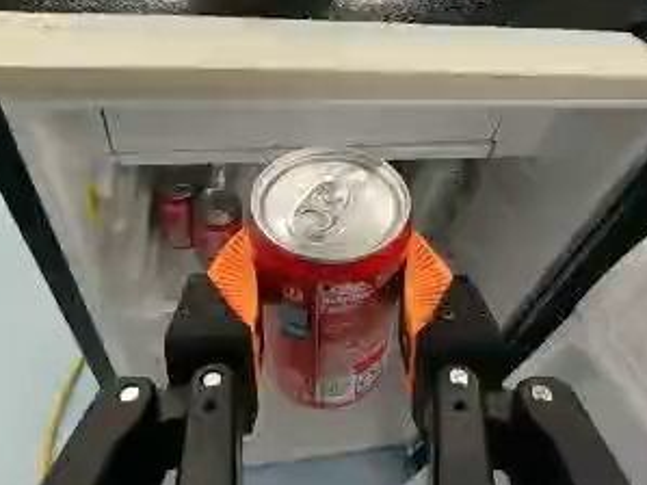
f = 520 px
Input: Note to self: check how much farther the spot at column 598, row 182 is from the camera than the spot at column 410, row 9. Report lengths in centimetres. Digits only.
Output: 8.7
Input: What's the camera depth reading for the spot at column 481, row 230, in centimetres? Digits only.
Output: 61.1
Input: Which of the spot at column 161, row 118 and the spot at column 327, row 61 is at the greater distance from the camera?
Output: spot at column 161, row 118
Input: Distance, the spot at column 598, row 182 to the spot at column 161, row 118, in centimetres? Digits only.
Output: 34.9
